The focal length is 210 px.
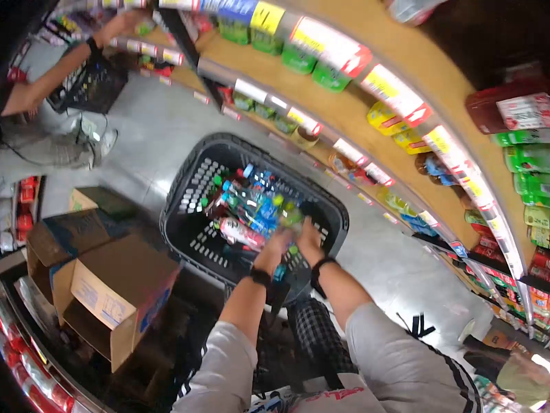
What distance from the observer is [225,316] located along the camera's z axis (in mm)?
297

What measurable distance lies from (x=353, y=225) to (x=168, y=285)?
2.959ft

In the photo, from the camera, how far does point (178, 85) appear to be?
0.859 metres

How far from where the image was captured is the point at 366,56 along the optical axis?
0.193 meters

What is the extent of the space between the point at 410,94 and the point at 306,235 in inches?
16.71

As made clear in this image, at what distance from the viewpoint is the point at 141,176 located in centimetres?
96.6

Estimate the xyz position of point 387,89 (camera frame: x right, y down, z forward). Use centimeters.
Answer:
(13.9, -15.3, 21.3)

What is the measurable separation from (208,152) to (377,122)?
46.3cm

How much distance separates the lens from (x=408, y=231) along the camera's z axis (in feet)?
3.142

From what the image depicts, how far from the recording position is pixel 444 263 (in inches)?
37.45

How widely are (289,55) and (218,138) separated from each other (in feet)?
0.949

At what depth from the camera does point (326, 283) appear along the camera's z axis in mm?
401

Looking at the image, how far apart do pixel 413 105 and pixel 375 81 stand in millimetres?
59

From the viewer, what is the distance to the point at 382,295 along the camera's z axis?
43.57 inches

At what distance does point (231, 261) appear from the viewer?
2.299 feet

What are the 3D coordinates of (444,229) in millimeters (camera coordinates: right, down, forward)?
(579, 72, 551)

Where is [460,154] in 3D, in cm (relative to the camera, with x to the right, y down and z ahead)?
(27.4, -8.3, 21.9)

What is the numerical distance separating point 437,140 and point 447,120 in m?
0.037
